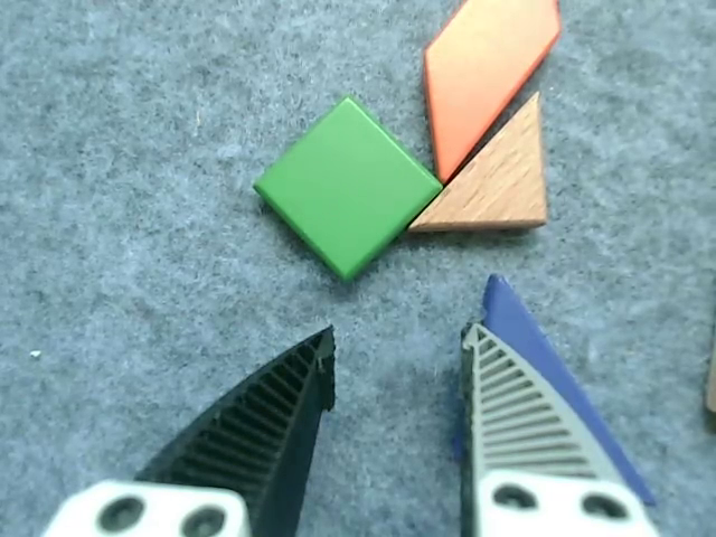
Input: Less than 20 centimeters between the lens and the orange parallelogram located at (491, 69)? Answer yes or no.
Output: Yes
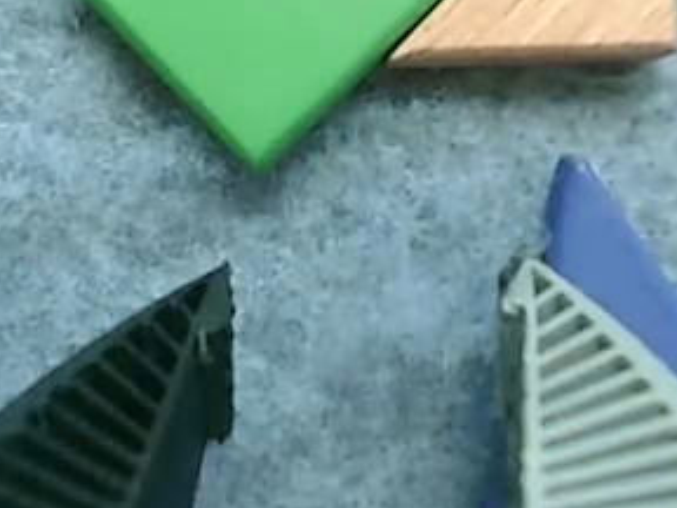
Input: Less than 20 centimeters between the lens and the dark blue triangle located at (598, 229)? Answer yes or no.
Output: Yes
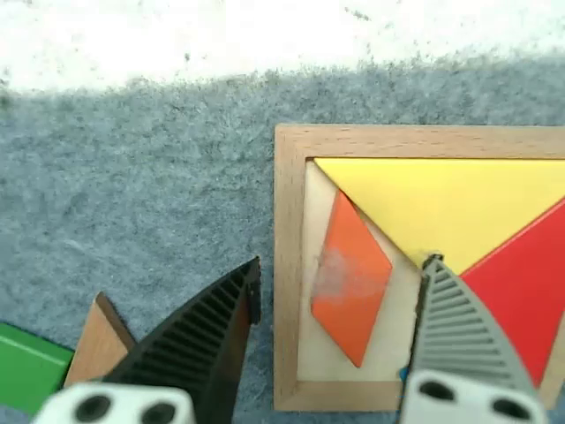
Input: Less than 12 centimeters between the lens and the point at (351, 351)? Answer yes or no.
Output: No
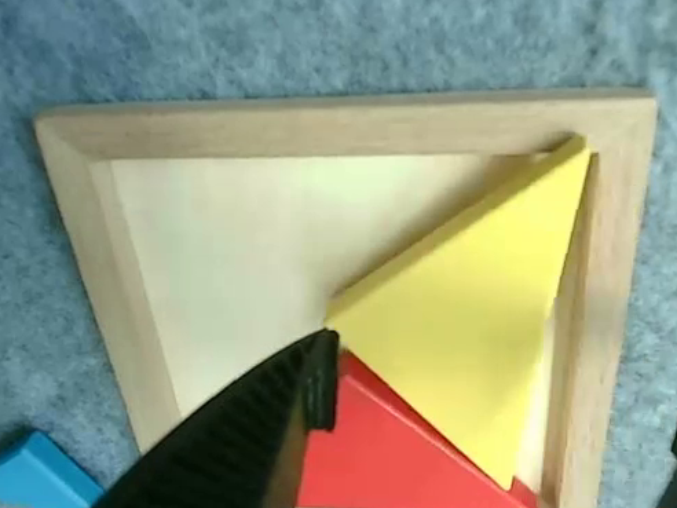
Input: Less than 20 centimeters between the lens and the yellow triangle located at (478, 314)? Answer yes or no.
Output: Yes
